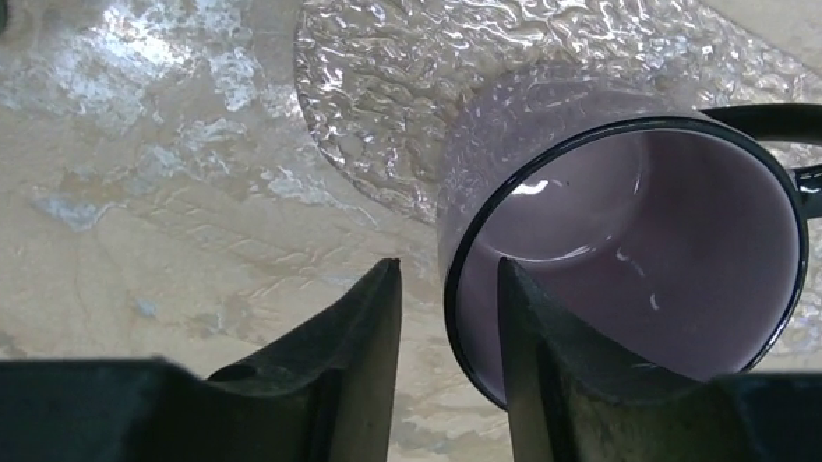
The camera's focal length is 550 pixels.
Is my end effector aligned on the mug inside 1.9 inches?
No
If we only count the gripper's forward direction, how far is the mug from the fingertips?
2.0 inches
